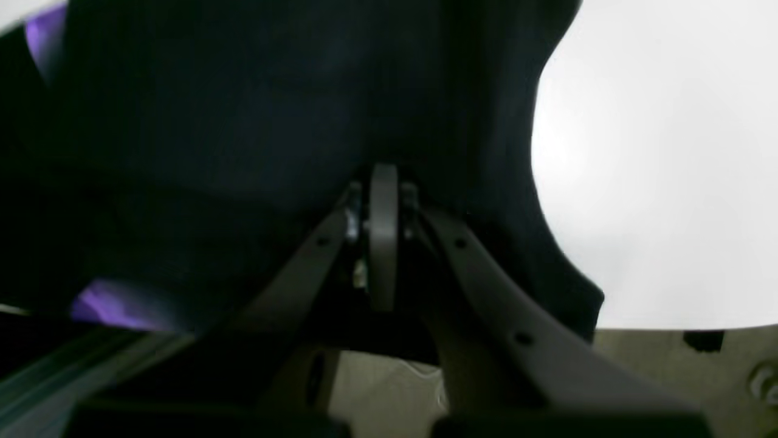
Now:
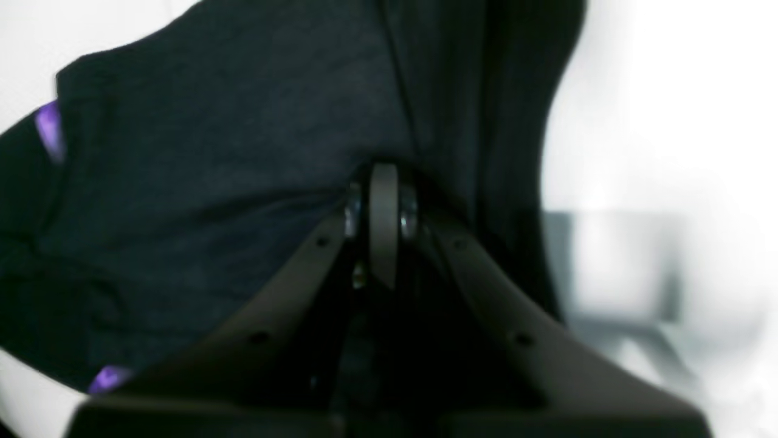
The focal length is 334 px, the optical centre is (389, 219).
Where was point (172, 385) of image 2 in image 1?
on the gripper
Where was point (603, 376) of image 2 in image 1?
on the gripper
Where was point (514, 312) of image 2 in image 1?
on the gripper
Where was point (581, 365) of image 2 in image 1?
on the gripper
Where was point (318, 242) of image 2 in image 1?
on the gripper
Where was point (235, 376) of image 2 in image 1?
on the gripper
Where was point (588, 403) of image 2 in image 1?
on the gripper
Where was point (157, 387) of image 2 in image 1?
on the gripper
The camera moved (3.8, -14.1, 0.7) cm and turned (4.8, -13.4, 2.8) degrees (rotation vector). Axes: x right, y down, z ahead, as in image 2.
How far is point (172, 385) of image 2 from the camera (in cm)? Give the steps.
In image 1: it moves with the camera, so can't triangulate
Estimated depth: about 4.8 cm
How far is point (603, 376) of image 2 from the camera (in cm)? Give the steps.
In image 1: it moves with the camera, so can't triangulate
Estimated depth: about 5.0 cm
